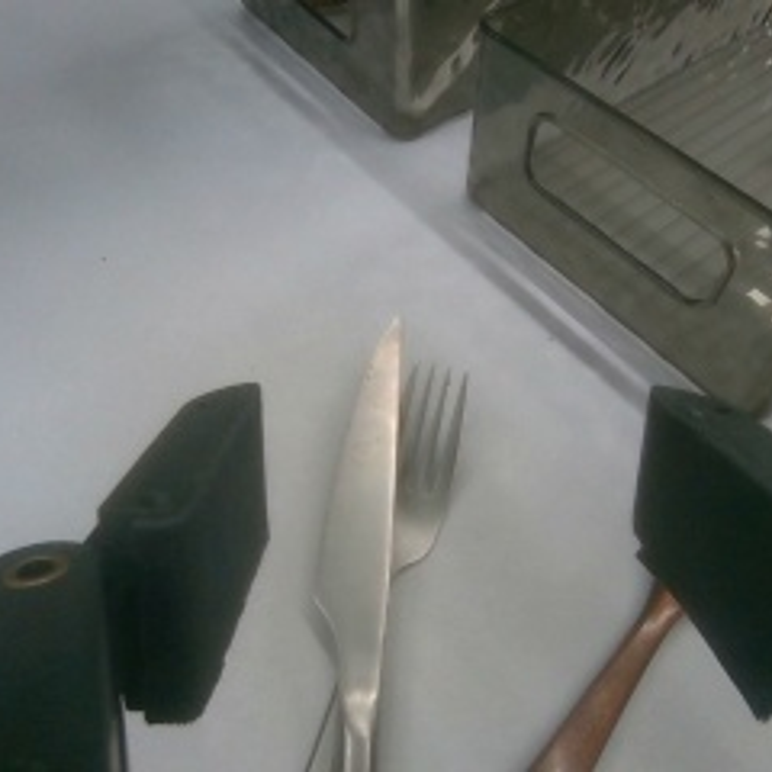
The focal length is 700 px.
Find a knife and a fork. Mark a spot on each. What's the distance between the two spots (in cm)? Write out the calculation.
Knife: at (358, 529), depth: about 20.2 cm
Fork: at (429, 448), depth: about 23.1 cm
Gap across the image: about 3.0 cm
Depth gap = 23.1 - 20.2 = 2.9 cm
Distance = sqrt(gap across the image^2 + depth gap^2) = sqrt(3.0^2 + 2.9^2) = 4.2 cm
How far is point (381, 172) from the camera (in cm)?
31.0
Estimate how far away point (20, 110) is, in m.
0.33
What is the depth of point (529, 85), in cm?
23.2
